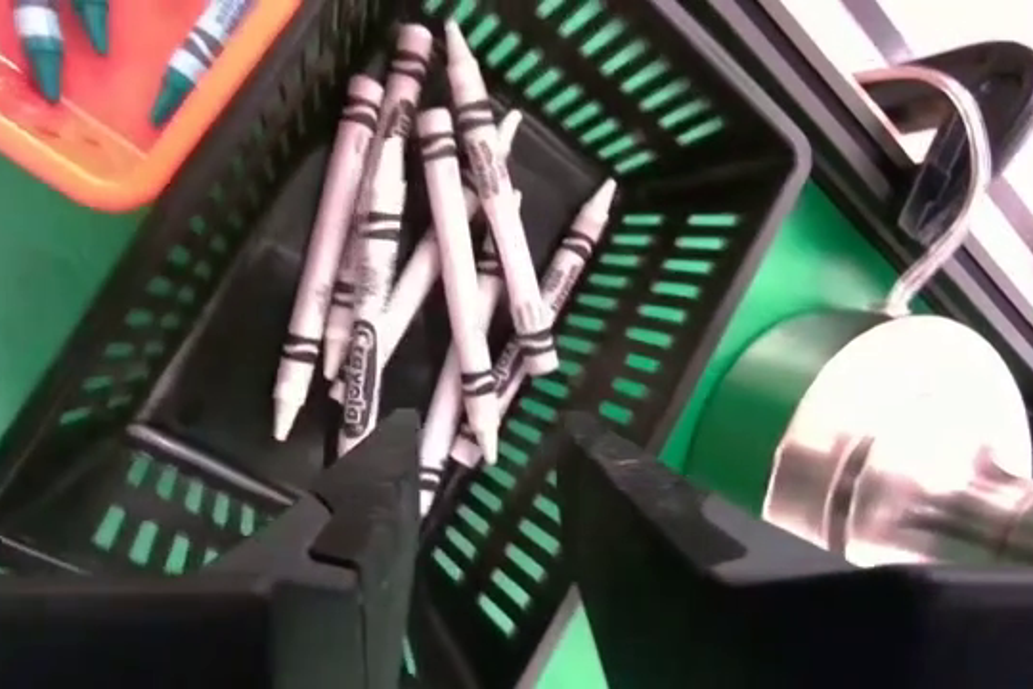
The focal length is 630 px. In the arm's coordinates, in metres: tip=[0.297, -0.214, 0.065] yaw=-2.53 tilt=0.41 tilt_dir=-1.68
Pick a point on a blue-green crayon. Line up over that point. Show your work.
Blue-green crayon: at (44, 69)
Going straight down, the gripper lands at: (417, 396)
Gap right in the picture: about -0.085 m
Gap up in the picture: about 0.077 m
Picture right, in the arm's axes = (cos(yaw), sin(yaw)) = (cos(-2.53), sin(-2.53)) = (-0.819, -0.574)
Picture up, in the arm's axes = (-sin(yaw), cos(yaw)) = (0.574, -0.819)
Move = gap right * picture right + gap up * picture up = -0.085 * (-0.819, -0.574) + 0.077 * (0.574, -0.819) = (0.114, -0.014) m
Target = tip + move = (0.297, -0.214) + (0.114, -0.014) = (0.411, -0.228) m
Length of the move = sqrt(0.114^2 + (-0.014)^2) = 0.115 m
Lined up before the move (within 0.02 m)? 0.115 >= 0.02, so no
